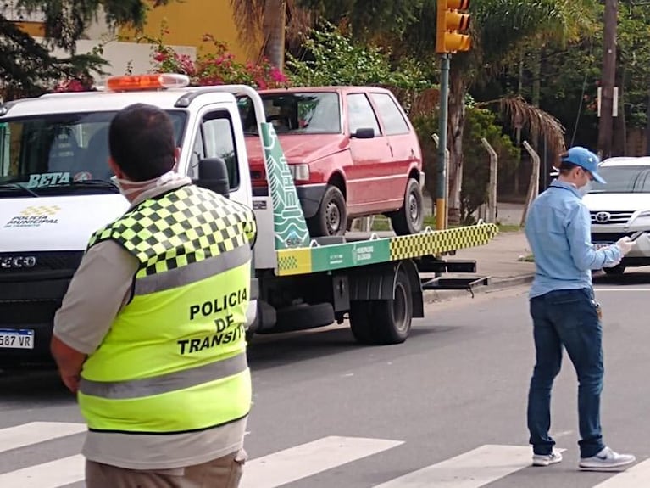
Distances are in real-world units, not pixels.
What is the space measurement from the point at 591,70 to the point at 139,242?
40.5 meters

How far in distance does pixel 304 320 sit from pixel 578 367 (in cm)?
467

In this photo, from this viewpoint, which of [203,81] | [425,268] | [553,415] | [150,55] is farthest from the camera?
[150,55]

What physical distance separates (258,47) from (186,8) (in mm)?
5133

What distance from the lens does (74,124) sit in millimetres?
10773

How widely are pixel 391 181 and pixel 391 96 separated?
1.05 metres

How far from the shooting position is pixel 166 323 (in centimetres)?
374

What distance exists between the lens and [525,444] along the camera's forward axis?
27.2ft

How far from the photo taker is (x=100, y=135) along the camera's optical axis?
34.8 feet

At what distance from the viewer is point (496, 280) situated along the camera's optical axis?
64.9 ft

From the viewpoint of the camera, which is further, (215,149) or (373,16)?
(373,16)

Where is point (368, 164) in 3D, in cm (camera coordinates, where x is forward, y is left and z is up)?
(1347, -44, 80)

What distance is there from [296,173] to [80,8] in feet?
10.6

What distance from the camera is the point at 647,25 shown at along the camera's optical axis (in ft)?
142

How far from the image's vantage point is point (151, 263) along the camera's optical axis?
3.73 meters

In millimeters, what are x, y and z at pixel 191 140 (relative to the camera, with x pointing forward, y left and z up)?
(10477, 1052, 813)

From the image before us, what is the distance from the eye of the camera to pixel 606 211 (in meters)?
20.1

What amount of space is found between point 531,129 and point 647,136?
4.91 m

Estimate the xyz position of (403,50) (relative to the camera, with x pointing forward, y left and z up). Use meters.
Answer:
(25.08, -1.48, 3.64)

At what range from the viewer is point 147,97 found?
11.0m

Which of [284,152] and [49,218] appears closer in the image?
[49,218]

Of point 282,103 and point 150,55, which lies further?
point 150,55

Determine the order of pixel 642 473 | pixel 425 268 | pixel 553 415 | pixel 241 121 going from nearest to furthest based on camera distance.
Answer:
pixel 642 473
pixel 553 415
pixel 241 121
pixel 425 268
